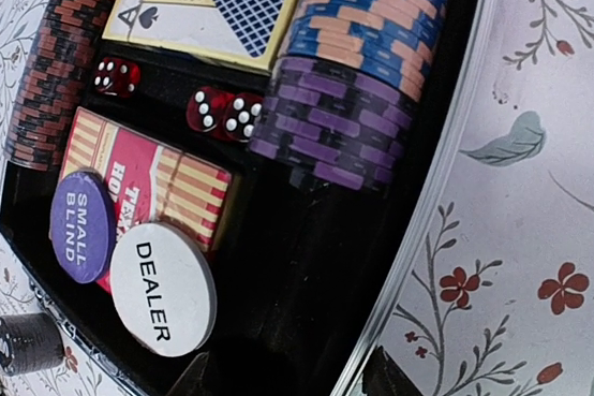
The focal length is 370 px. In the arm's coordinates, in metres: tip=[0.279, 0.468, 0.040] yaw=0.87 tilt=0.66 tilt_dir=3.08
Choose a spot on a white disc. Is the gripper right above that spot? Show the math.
White disc: at (161, 279)
Going straight down, the gripper lands at: (326, 336)
Gap right in the picture ≈ -0.046 m
Gap up in the picture ≈ 0.022 m
Picture right, in the arm's axes = (cos(yaw), sin(yaw)) = (cos(0.87), sin(0.87)) = (0.645, 0.764)
Picture up, in the arm's axes = (-sin(yaw), cos(yaw)) = (-0.764, 0.645)
Move = gap right × picture right + gap up × picture up = -0.046 × (0.645, 0.764) + 0.022 × (-0.764, 0.645) = (-0.046, -0.021) m
Goal = tip + move = (0.279, 0.468) + (-0.046, -0.021) = (0.233, 0.447) m
Distance to move = √((-0.046)² + (-0.021)²) = 0.051 m
Lined up (within 0.02 m)? 0.051 ≥ 0.02, so no
